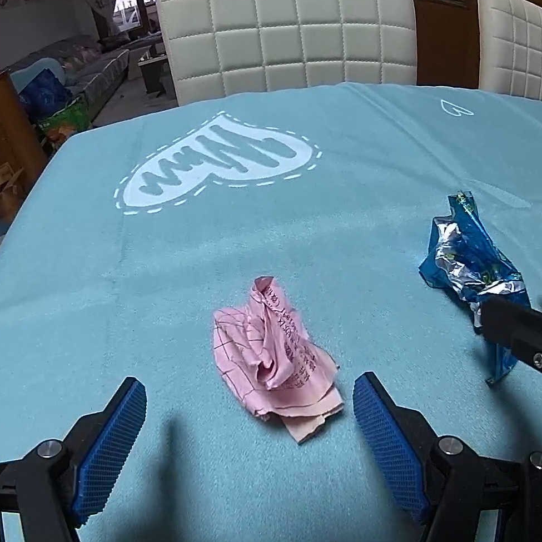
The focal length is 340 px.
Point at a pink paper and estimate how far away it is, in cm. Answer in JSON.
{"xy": [269, 364], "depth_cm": 10.6}
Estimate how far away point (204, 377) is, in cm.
14.6
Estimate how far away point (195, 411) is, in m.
0.137
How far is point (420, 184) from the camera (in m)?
0.214
